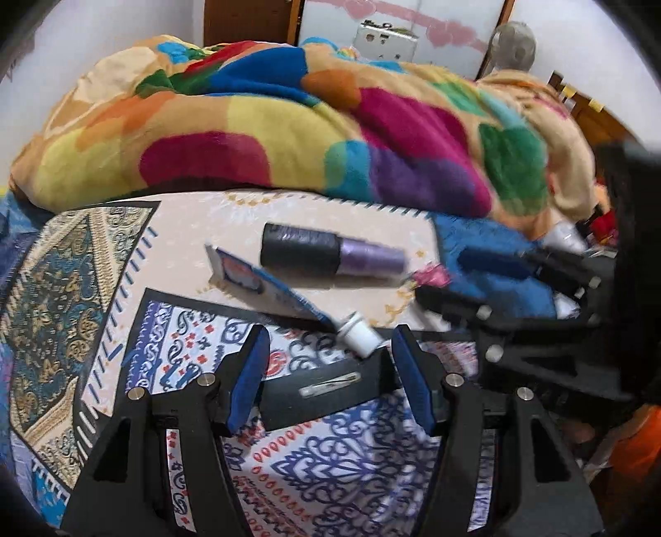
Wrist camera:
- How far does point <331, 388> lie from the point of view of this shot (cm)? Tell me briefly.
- Maybe 11.4 cm.
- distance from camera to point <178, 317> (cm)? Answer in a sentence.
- That's 12.2 cm.
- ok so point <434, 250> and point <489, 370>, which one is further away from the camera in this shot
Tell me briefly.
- Point <434, 250>, I'd say.
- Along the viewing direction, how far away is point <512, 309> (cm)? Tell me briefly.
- 15.9 cm, roughly.
